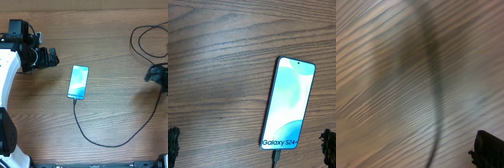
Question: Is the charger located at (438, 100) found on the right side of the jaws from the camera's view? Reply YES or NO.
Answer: YES.

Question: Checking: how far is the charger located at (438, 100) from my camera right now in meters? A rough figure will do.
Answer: 0.21 m.

